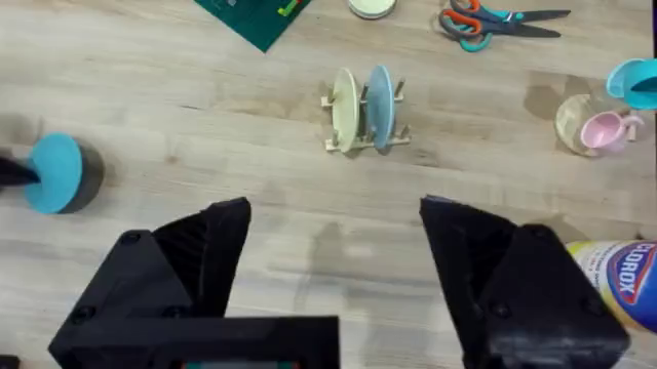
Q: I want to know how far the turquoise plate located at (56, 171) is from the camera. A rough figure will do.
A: 53cm
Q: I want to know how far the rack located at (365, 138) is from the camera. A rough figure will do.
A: 56cm
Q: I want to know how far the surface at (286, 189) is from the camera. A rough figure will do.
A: 56cm
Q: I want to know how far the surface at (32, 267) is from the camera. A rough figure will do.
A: 53cm
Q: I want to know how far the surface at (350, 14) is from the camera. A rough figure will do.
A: 61cm
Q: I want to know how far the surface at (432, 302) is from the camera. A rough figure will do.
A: 54cm
